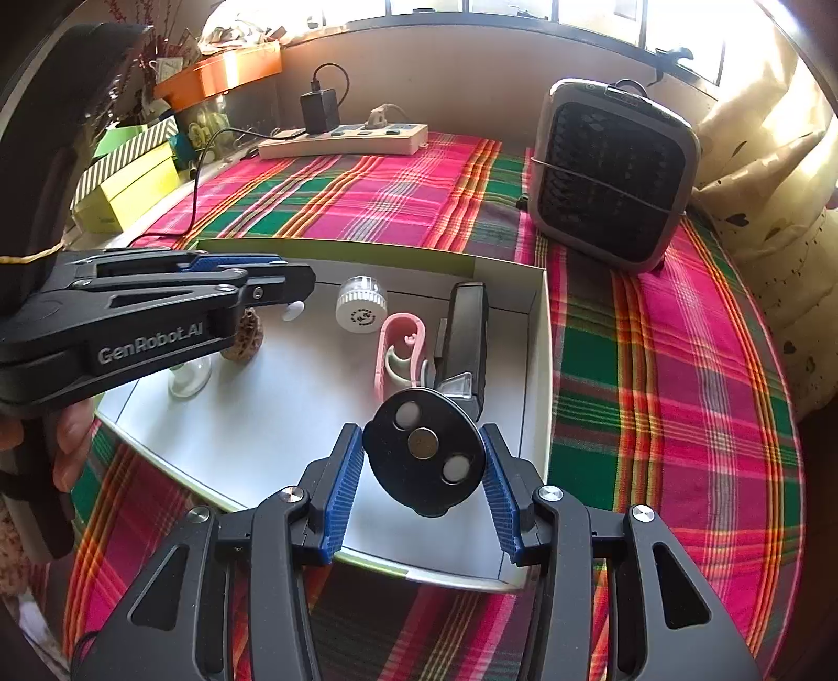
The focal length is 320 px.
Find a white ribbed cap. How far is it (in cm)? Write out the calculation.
Position in the image: (362, 310)
Endpoints: (361, 275), (361, 333)
Apparent size = 333 - 275 = 58 px
Real size ≈ 3.1 cm
Distance from the camera = focal length × real size / apparent size = 320 × 3.1 / 58 = 17.1 cm
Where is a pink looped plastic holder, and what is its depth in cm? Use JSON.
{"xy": [399, 349], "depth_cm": 15.4}
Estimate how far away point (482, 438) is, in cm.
10.5
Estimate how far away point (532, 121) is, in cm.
39.3
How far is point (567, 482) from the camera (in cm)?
12.6
